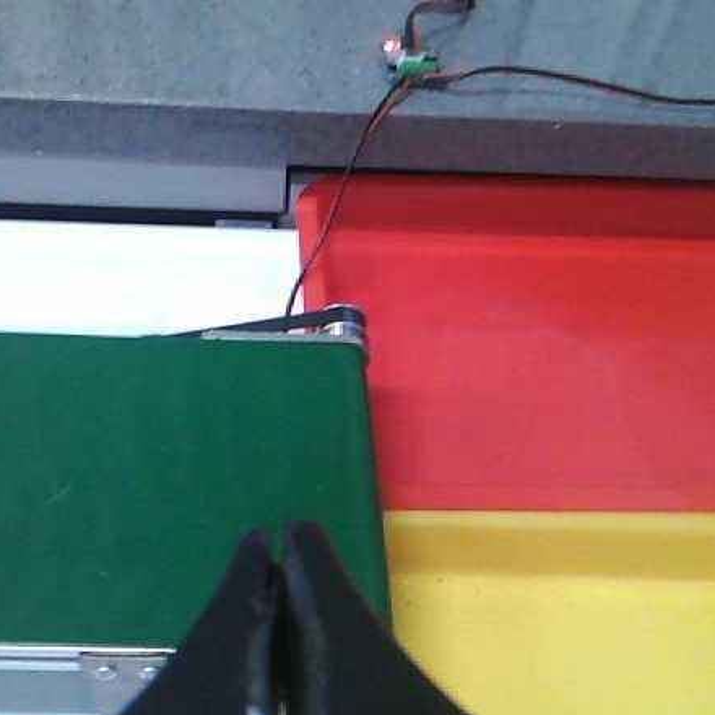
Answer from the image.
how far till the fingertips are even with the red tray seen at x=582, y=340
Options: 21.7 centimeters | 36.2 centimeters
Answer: 36.2 centimeters
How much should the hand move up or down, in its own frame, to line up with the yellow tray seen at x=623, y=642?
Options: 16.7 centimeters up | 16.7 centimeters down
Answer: 16.7 centimeters down
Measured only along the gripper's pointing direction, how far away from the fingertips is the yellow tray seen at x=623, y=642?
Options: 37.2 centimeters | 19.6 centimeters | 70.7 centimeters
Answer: 19.6 centimeters
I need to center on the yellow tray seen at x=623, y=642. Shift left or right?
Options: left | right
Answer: right
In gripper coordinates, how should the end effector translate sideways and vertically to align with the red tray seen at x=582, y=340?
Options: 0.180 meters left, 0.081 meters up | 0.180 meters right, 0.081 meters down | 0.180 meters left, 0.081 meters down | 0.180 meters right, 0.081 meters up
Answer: 0.180 meters right, 0.081 meters down
